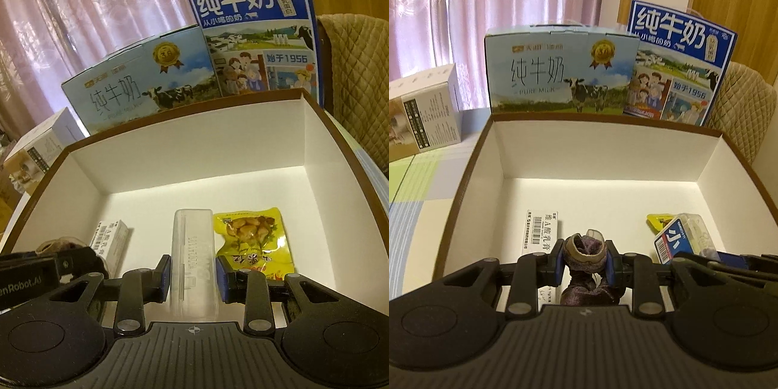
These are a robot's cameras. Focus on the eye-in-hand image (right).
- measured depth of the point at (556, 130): 0.278 meters
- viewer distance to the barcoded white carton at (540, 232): 0.254 meters
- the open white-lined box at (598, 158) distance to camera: 0.319 meters
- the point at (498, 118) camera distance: 0.256 meters
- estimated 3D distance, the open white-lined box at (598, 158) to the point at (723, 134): 0.203 meters
